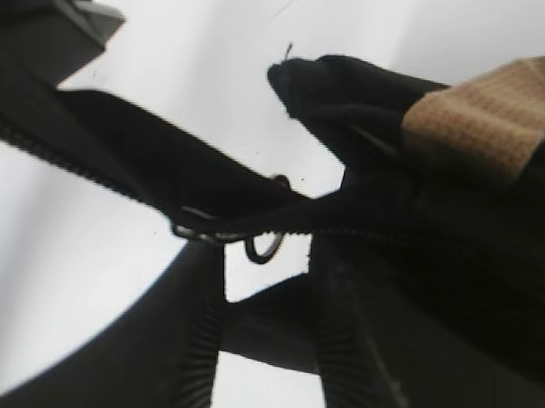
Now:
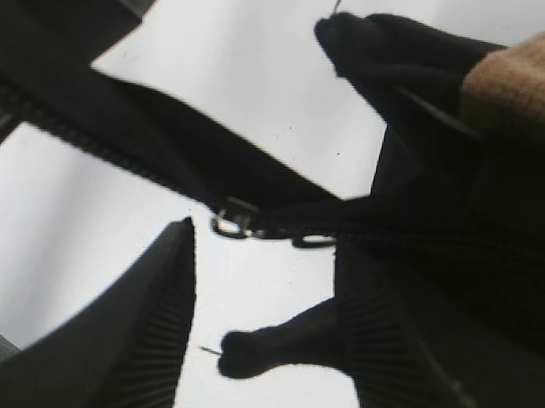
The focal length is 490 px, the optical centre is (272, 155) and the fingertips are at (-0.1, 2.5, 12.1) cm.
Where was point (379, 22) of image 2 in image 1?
[331, 62]
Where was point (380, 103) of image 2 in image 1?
[332, 143]
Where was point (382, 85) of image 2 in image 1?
[333, 124]
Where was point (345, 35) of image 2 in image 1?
[295, 80]
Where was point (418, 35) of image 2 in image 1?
[370, 75]
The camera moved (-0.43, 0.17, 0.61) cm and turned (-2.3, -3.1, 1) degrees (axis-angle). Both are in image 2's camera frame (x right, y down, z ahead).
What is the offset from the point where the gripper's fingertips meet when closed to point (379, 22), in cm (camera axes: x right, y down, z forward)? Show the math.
In image 1: (331, 62)
Lens distortion: small
With the camera's turn undone = (331, 62) rotated by (2.3, 3.1, -1) degrees = (357, 39)
Shift in x = 357 - 379 = -22 px
Pixels from centre = 357 - 272 = 85 px
Depth = (focal length · move right - pixels from centre · move ahead) / shift = (490 · (-0.43) - 85 · 0.61) / (-22) = (-210.7 - 51.85) / (-22) = -262.55 / (-22) = 11.9 cm
Right of the camera = (x - centre x) · depth / focal length = (379 - 272) · 11.9 / 490 = 2.6 cm
Down from the camera = (y - centre y) · depth / focal length = (22 - 155) · 11.9 / 490 = -3.2 cm
Offset = (right, down, depth) - fingertips = (2.6, -3.2, 11.9) - (-0.1, 2.5, 12.1) = (2.7, -5.7, -0.2) cm
Would closing now pinch that exact spot? no
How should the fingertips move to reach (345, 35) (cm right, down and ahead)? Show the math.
In image 1: (295, 80)
Lens distortion: small
With the camera's turn undone = (295, 80) rotated by (2.3, 3.1, -1) degrees = (320, 59)
Shift in x = 320 - 345 = -25 px
Pixels from centre = 320 - 272 = 48 px
Depth = (focal length · move right - pixels from centre · move ahead) / shift = (490 · (-0.43) - 48 · 0.61) / (-25) = (-210.7 - 29.28) / (-25) = -239.98 / (-25) = 9.6 cm
Right of the camera = (x - centre x) · depth / focal length = (345 - 272) · 9.6 / 490 = 1.4 cm
Down from the camera = (y - centre y) · depth / focal length = (35 - 155) · 9.6 / 490 = -2.4 cm
Offset = (right, down, depth) - fingertips = (1.4, -2.4, 9.6) - (-0.1, 2.5, 12.1) = (1.5, -4.9, -2.5) cm
Would closing now pinch that exact spot? no
